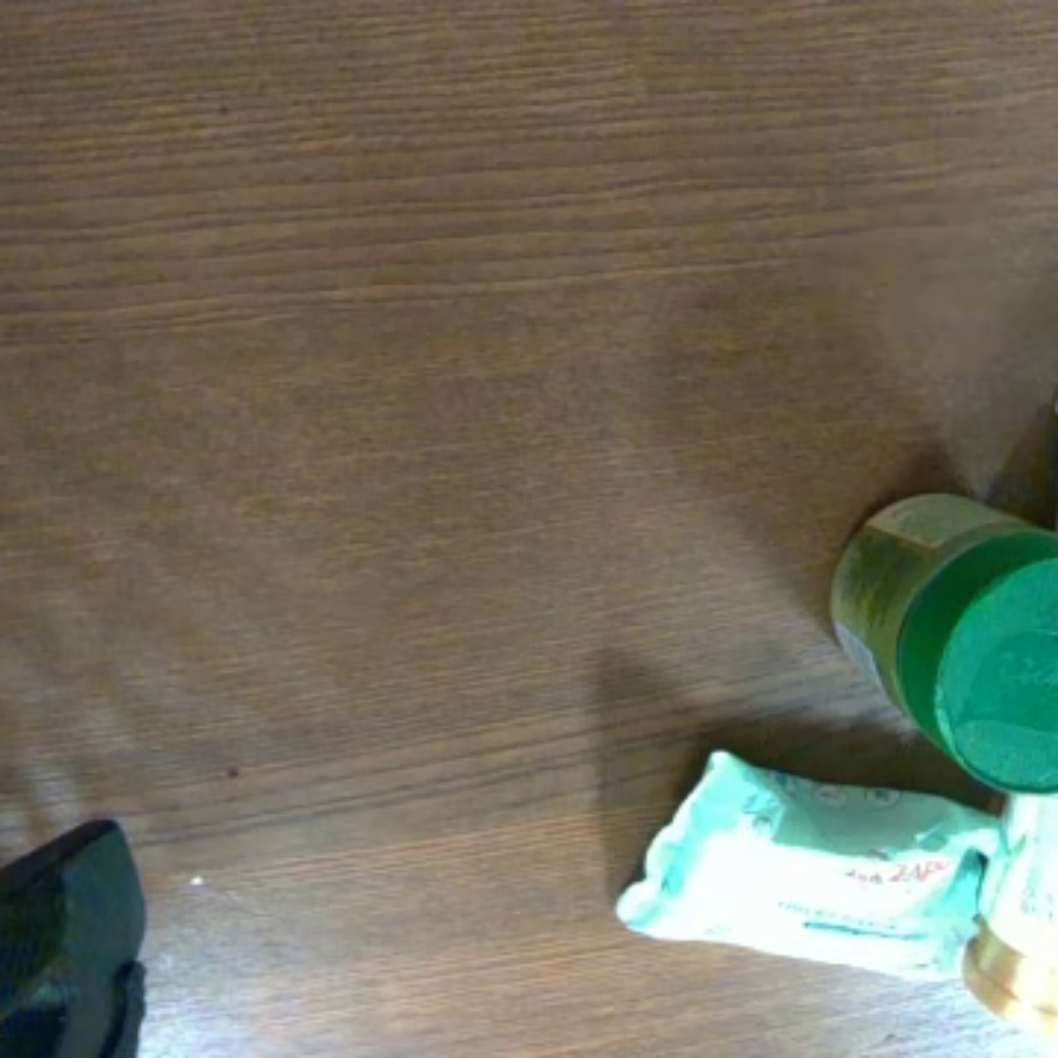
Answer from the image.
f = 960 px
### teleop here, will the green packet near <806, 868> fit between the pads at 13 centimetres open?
Yes

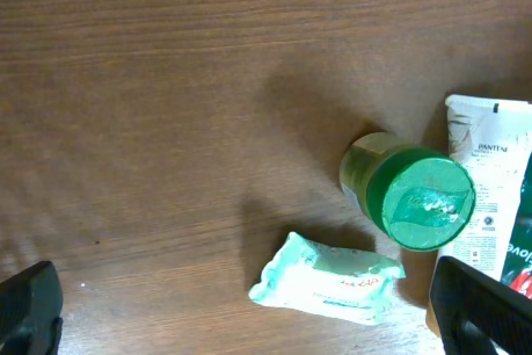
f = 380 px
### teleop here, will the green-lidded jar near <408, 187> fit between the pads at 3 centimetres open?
No

